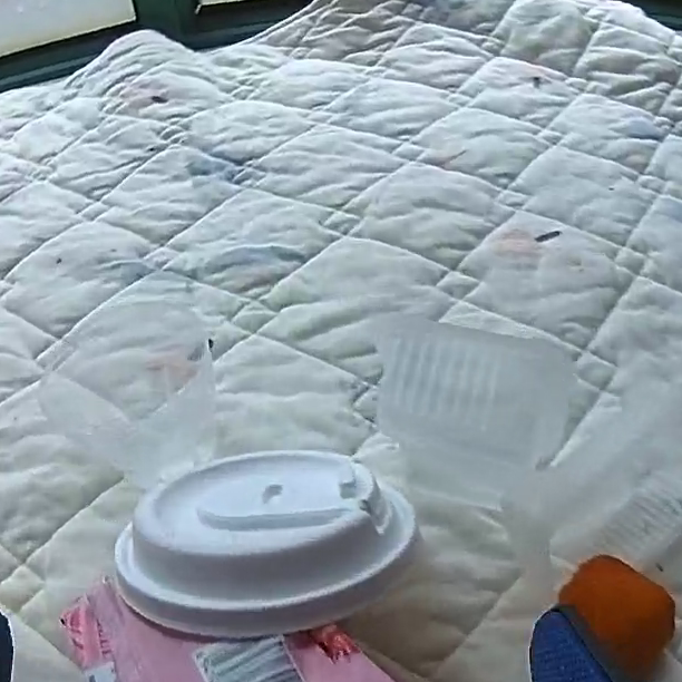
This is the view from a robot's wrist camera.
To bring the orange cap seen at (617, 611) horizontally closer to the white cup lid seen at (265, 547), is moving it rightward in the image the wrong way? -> yes
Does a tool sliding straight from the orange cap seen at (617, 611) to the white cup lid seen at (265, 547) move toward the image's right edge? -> no
